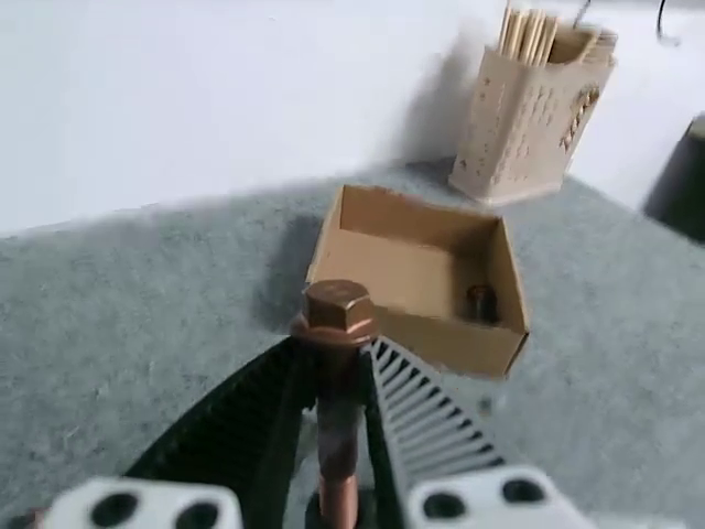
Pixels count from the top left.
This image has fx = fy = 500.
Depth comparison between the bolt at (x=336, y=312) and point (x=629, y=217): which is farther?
point (x=629, y=217)
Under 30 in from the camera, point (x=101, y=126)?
yep
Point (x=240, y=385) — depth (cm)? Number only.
10.6
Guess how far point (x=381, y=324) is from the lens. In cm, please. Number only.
33.1
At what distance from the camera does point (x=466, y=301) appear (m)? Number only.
0.423
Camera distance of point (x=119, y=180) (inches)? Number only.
16.5
